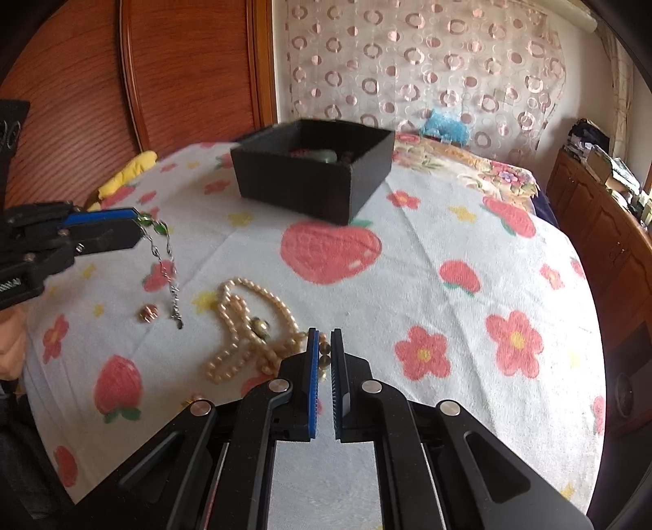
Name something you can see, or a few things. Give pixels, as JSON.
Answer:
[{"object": "pearl necklace", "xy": [248, 322]}, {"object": "wooden headboard", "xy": [183, 73]}]

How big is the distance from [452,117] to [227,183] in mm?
1949

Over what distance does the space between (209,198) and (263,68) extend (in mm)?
2184

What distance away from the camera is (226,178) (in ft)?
0.93

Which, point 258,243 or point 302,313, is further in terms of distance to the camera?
point 258,243

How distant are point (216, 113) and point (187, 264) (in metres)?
1.11

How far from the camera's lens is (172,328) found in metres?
0.14

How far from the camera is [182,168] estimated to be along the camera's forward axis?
333 mm

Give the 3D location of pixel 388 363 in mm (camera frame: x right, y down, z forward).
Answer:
(35, 49, 130)

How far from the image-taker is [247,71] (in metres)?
0.93

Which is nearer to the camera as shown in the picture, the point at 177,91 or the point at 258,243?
the point at 258,243

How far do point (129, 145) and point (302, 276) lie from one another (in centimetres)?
96.2

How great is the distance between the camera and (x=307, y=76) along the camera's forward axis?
64.71 inches

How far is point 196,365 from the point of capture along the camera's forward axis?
0.421 feet

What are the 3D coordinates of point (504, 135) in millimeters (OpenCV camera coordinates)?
(1347, -1043, 1306)

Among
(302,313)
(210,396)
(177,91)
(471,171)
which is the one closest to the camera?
(210,396)

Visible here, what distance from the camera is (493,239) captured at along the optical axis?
0.20m

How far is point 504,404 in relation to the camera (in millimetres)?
104
